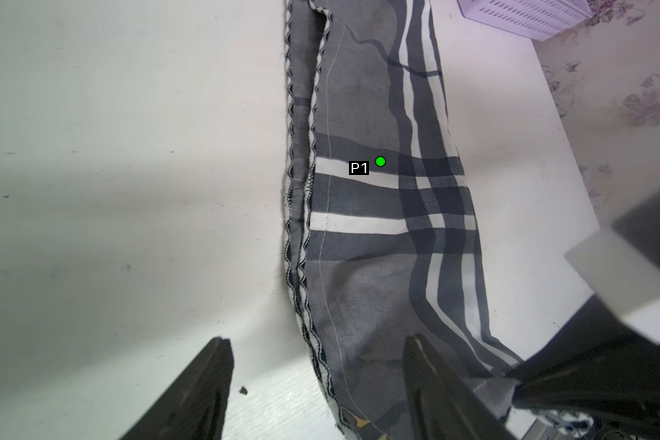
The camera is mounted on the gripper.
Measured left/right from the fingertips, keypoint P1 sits 5.5 cm to the right.
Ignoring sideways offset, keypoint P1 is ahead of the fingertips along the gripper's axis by 18.5 cm.
